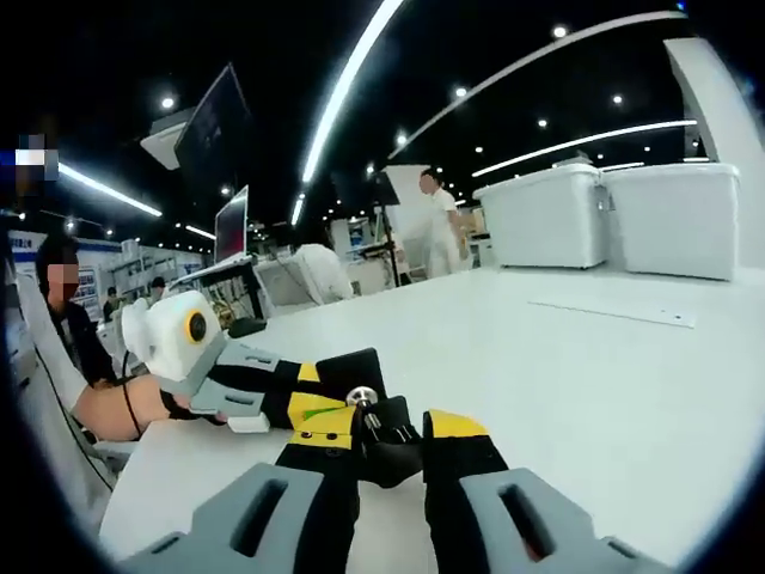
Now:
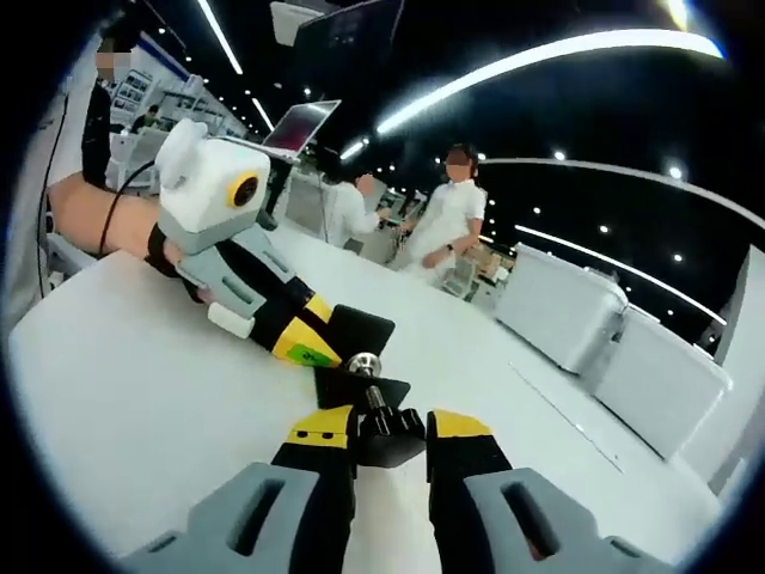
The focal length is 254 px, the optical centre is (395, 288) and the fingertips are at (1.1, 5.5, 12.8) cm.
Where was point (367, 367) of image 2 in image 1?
[362, 400]
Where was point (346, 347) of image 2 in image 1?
[343, 391]
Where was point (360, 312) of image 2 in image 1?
[336, 358]
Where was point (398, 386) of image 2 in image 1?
[394, 402]
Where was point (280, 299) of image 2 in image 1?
[276, 386]
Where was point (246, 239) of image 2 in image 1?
[228, 356]
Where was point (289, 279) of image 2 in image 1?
[275, 366]
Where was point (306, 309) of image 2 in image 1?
[300, 380]
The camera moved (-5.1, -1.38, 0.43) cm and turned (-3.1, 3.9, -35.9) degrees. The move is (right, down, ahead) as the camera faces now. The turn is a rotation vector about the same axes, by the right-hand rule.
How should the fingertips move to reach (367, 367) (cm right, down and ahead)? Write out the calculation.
In image 1: (362, 400)
Lens distortion: too large to triangulate
Depth by eye: about 15.3 cm
Right of the camera: about -1.8 cm
Down from the camera: about 5.0 cm
From the fingertips = (right, down, depth) - fingertips = (-1.8, 5.0, 15.3) - (1.1, 5.5, 12.8) = (-2.9, -0.5, 2.5) cm
Would the fingertips close on that exact spot? no
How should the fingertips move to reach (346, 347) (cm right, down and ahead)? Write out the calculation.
In image 1: (343, 391)
Lens distortion: too large to triangulate
Depth by eye: about 18.1 cm
Right of the camera: about -3.7 cm
Down from the camera: about 4.3 cm
From the fingertips = (right, down, depth) - fingertips = (-3.7, 4.3, 18.1) - (1.1, 5.5, 12.8) = (-4.8, -1.2, 5.3) cm
Would the fingertips close on that exact spot? no
